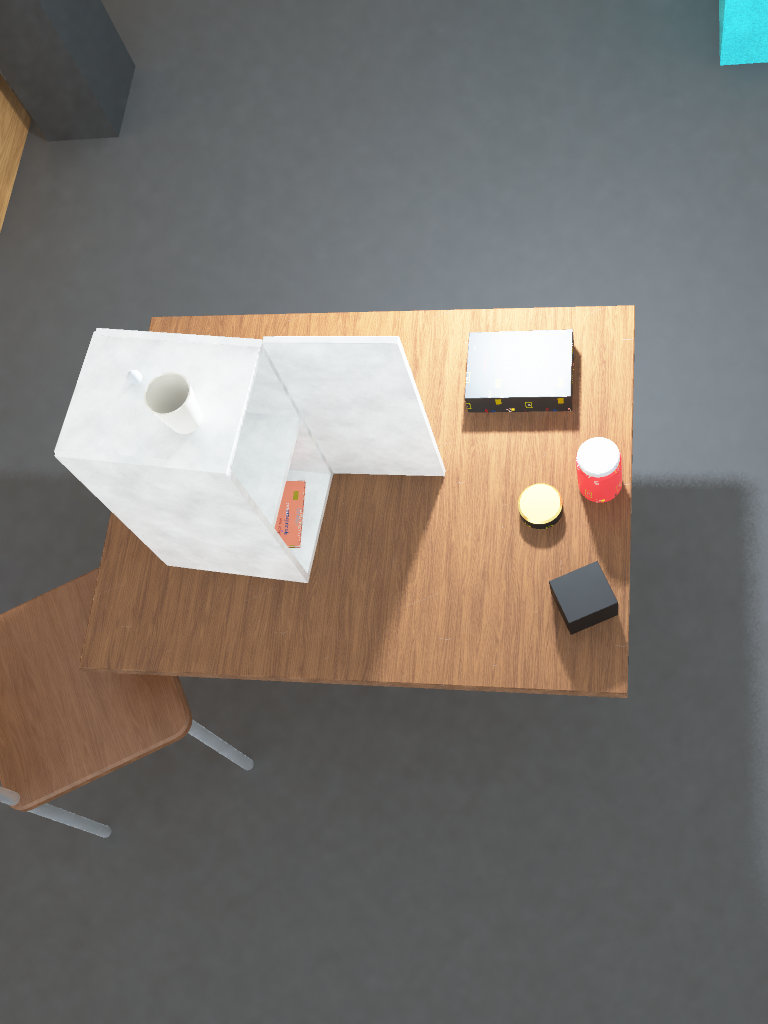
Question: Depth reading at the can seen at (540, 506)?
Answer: 2.20 metres

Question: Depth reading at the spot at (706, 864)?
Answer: 2.49 metres

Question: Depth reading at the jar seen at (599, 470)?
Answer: 2.11 metres

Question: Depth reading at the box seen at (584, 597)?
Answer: 2.08 metres

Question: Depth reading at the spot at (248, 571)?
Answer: 2.28 metres

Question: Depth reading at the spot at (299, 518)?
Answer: 2.31 metres

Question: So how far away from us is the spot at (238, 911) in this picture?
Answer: 2.65 metres

